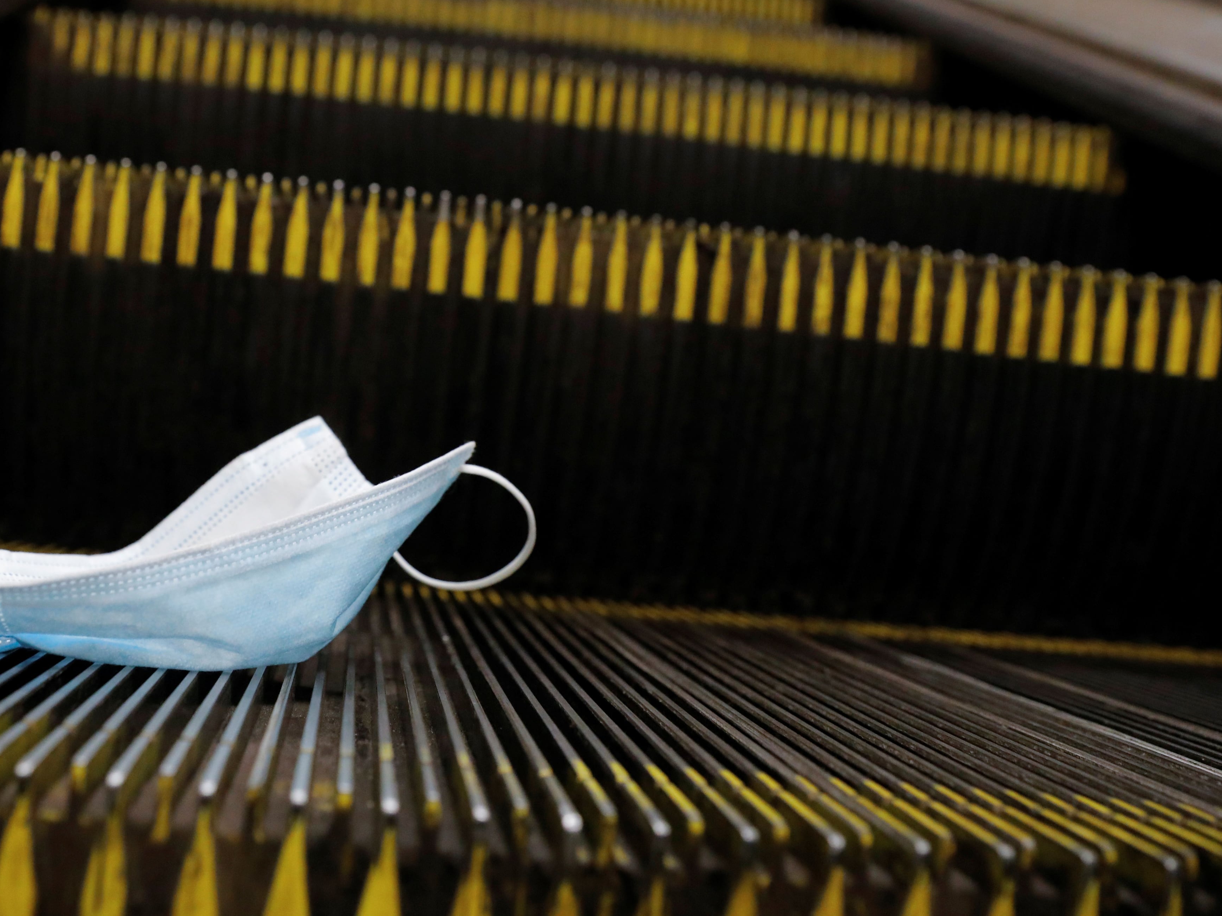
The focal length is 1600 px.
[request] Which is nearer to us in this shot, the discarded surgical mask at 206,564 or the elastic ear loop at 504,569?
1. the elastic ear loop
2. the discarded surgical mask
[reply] 2. the discarded surgical mask
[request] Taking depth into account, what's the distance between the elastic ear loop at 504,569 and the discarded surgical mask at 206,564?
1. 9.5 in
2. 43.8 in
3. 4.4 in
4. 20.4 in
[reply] 3. 4.4 in
